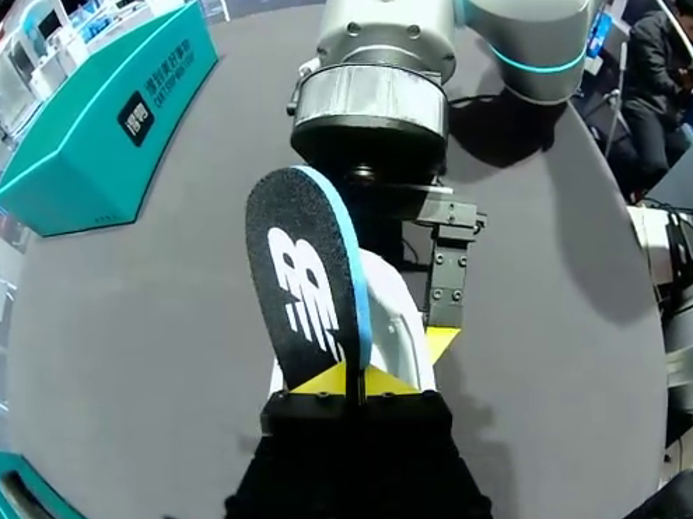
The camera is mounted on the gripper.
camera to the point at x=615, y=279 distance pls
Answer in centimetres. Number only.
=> 21.2
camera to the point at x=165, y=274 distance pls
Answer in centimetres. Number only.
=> 25.8
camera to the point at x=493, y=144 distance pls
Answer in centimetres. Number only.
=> 28.8
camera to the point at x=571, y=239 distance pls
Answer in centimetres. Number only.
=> 23.5
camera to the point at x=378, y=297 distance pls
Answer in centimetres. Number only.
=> 13.2
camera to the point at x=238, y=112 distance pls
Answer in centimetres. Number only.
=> 34.6
